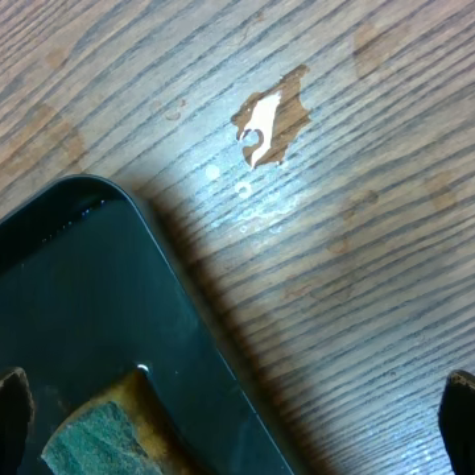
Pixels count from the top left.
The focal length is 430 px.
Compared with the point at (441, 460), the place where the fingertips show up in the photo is higher.
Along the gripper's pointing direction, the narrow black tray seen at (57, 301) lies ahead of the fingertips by 108 millimeters.
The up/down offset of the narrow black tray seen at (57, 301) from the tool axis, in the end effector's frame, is 47 millimeters down.
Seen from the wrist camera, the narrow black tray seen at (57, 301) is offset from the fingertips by 89 millimeters to the left.
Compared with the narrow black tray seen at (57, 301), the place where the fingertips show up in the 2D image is lower.
